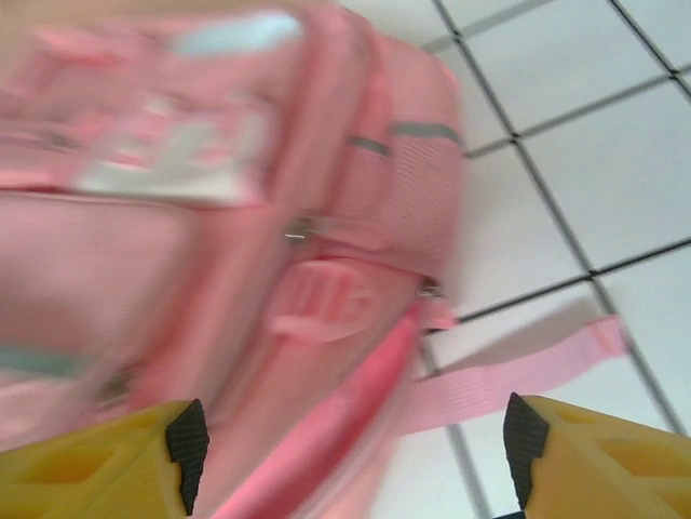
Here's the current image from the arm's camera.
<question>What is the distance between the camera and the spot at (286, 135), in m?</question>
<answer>0.234 m</answer>
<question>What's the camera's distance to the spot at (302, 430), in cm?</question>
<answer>19.4 cm</answer>
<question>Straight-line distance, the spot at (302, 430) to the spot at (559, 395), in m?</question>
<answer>0.134 m</answer>
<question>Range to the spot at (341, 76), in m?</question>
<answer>0.240 m</answer>
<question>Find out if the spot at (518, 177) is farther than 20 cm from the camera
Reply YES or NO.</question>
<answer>YES</answer>
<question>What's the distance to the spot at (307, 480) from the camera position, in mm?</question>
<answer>194 mm</answer>
